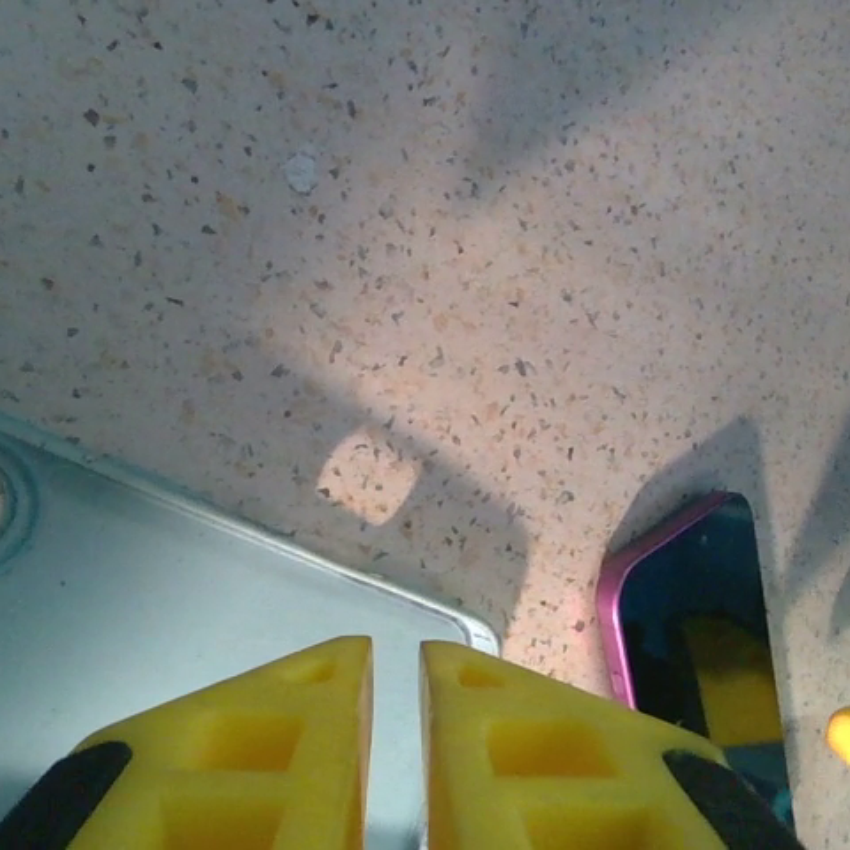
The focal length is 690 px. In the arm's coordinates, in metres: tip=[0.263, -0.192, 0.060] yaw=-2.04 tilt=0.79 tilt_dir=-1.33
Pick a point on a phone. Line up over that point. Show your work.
Phone: at (682, 615)
Spot straight below the gripper: (244, 604)
Gap right in the picture ≈ 0.131 m
Gap up in the picture ≈ -0.020 m
Picture right, in the arm's axes = (cos(yaw), sin(yaw)) = (cos(-2.04), sin(-2.04)) = (-0.452, -0.892)
Picture up, in the arm's axes = (-sin(yaw), cos(yaw)) = (0.892, -0.452)
Move = gap right × picture right + gap up × picture up = 0.131 × (-0.452, -0.892) + (-0.020) × (0.892, -0.452) = (-0.077, -0.108) m
Goal = tip + move = (0.263, -0.192) + (-0.077, -0.108) = (0.186, -0.300) m
Length of the move = √((-0.077)² + (-0.108)²) = 0.133 m
Lined up before the move (within 0.02 m)? 0.133 ≥ 0.02, so no
